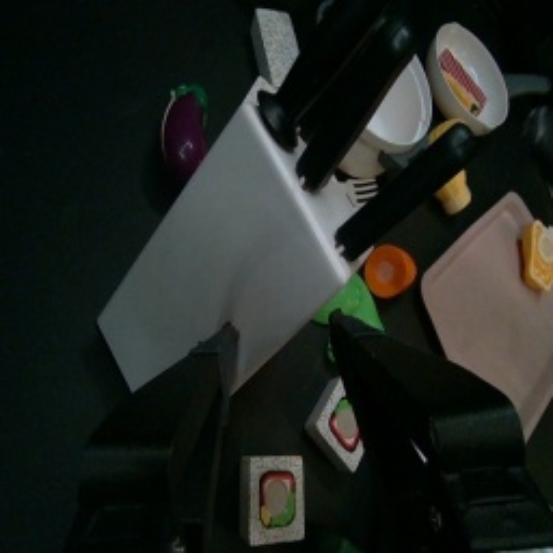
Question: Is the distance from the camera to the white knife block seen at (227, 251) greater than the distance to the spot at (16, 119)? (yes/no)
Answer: No.

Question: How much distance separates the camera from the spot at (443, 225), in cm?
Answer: 37.0 cm.

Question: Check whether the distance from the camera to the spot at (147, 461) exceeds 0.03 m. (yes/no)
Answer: Yes.

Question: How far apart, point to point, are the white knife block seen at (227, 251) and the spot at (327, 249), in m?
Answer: 0.048 m.

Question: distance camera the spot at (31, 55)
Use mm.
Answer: 261 mm.

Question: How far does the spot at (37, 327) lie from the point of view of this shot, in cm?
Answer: 21.7 cm.

